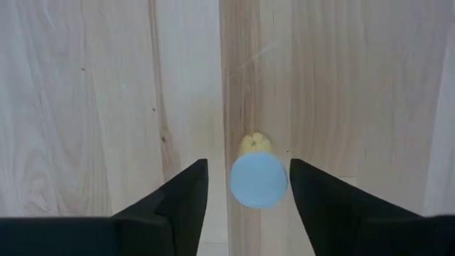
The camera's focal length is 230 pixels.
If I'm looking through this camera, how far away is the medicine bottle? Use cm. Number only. 10.7
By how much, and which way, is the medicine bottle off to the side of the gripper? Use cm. right: 0.3
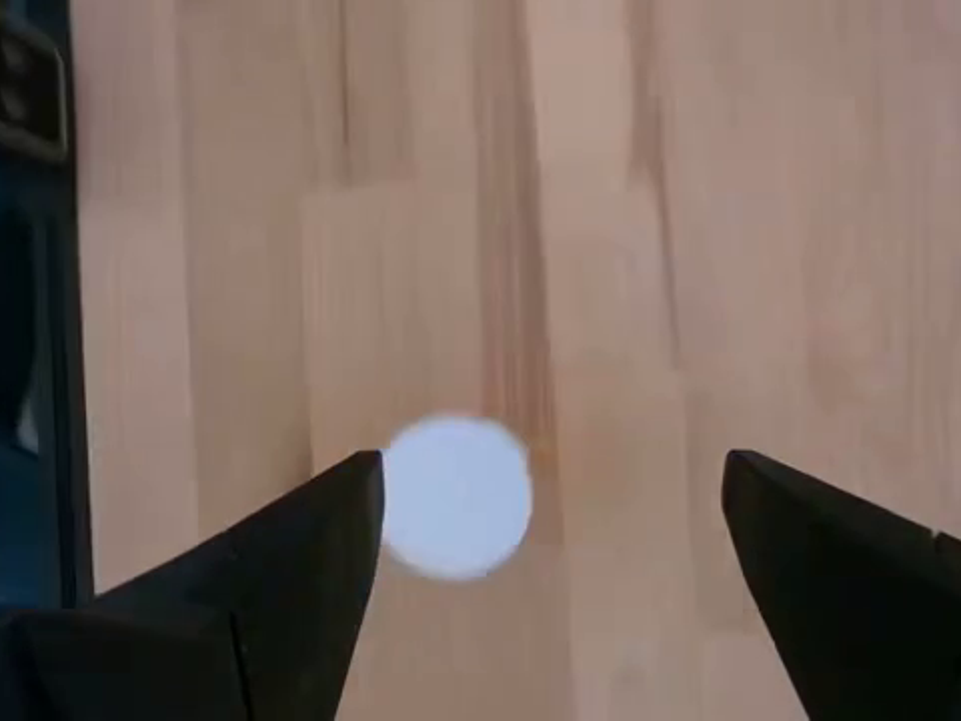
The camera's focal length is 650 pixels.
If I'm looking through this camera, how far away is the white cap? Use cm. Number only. 17.6
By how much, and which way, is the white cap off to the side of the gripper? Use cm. left: 2.0
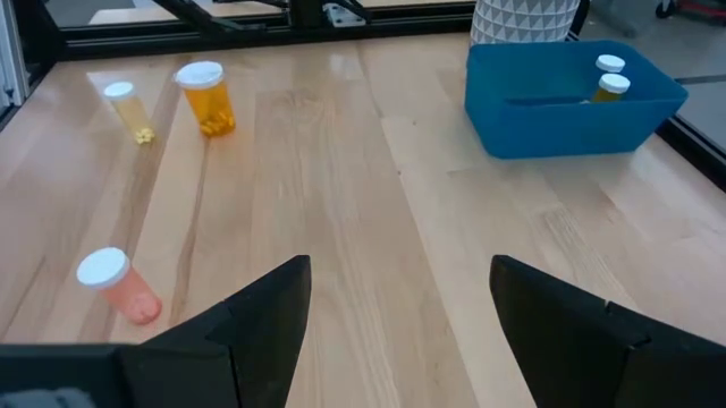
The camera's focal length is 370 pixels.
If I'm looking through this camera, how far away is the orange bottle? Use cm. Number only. 36.5
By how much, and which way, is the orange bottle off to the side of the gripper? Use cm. left: 16.8
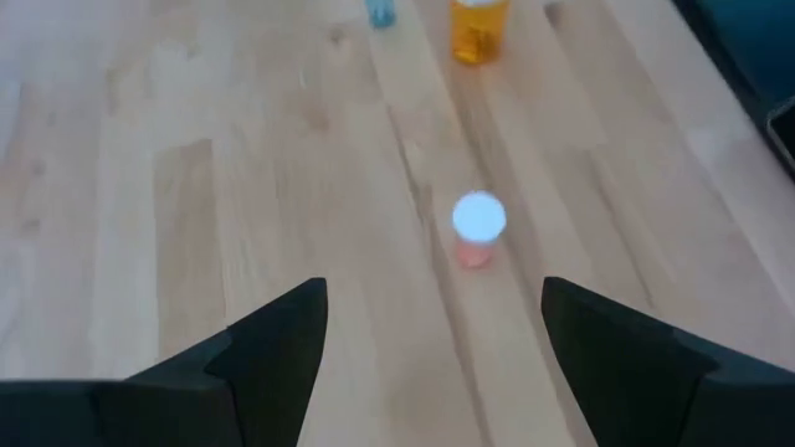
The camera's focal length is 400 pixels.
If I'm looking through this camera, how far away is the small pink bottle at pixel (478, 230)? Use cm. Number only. 19.9
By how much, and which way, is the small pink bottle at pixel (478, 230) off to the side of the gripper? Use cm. right: 2.8
